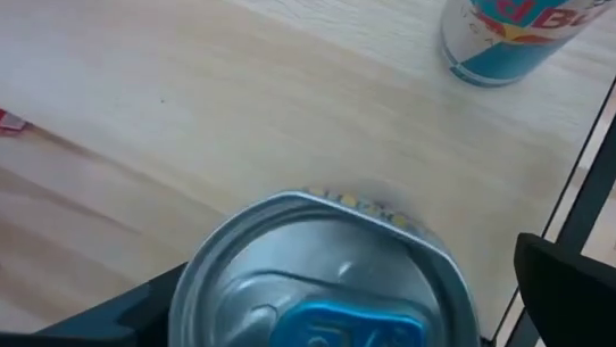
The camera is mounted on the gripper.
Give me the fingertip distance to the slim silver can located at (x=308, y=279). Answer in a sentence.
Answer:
The straight-line distance between the gripper tips and the slim silver can located at (x=308, y=279) is 4.5 cm.
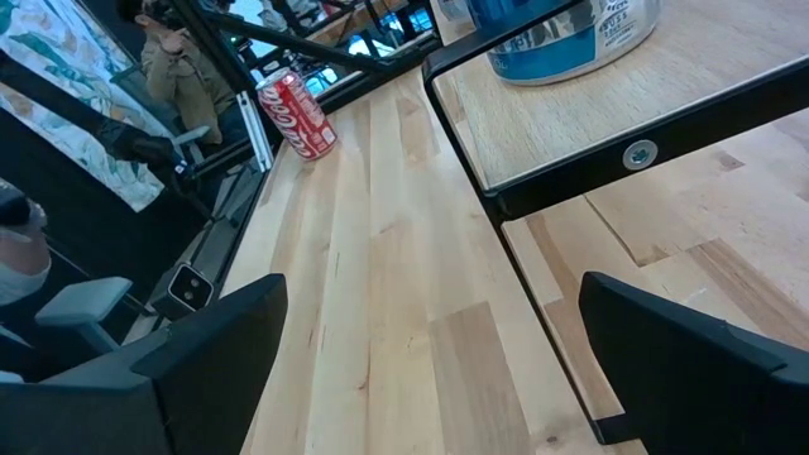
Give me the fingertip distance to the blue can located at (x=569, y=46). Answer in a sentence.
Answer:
The straight-line distance between the gripper tips and the blue can located at (x=569, y=46) is 8.2 cm.
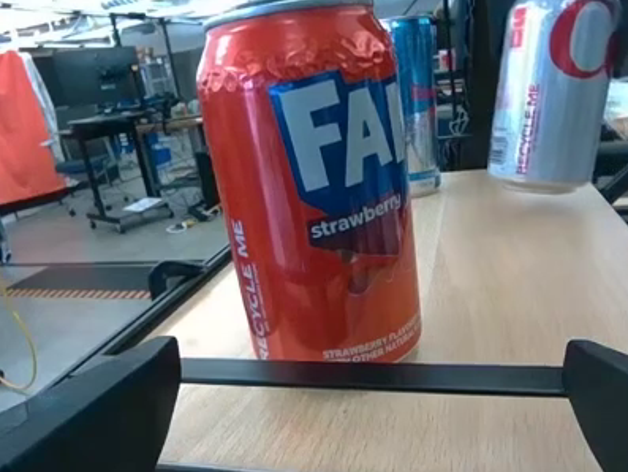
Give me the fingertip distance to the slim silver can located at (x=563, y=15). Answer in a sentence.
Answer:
The straight-line distance between the gripper tips and the slim silver can located at (x=563, y=15) is 27.7 cm.
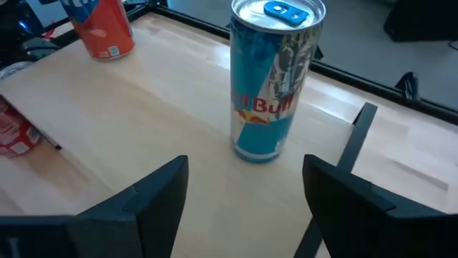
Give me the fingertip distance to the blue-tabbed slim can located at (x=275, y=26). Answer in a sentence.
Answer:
The straight-line distance between the gripper tips and the blue-tabbed slim can located at (x=275, y=26) is 7.3 cm.
